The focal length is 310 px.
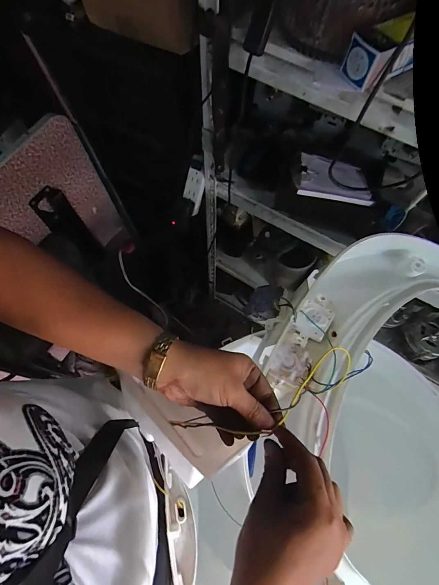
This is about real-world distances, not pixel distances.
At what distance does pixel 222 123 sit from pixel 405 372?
53.8 cm

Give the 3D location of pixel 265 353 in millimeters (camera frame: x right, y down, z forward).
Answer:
(63, 84, 426)

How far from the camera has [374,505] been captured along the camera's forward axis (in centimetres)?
69.9

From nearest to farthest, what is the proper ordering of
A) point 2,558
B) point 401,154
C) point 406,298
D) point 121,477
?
point 2,558, point 121,477, point 406,298, point 401,154

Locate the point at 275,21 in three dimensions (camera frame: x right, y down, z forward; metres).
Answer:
(0.067, -0.325, 0.371)

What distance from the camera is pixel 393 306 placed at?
20.00 inches

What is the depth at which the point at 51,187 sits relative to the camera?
25.68 inches

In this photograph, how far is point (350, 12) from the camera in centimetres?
33.0

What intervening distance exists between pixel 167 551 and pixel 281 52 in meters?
0.694

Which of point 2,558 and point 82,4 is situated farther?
point 82,4

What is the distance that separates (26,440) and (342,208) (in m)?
0.615

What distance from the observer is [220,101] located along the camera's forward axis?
48.4 cm

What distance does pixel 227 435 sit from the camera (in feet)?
0.996

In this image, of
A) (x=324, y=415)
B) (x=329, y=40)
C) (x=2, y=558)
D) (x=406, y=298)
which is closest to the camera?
(x=2, y=558)

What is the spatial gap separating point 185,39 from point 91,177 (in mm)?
369

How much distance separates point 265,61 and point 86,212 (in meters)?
0.539

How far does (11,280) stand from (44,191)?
0.450 metres

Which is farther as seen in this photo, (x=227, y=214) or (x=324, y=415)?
(x=227, y=214)

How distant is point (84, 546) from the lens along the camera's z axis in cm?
22.1

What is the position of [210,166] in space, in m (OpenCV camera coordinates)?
(-0.018, -0.265, 0.649)

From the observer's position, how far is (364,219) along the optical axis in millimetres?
612

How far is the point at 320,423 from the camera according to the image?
0.445 metres

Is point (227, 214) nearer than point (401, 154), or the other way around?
point (401, 154)
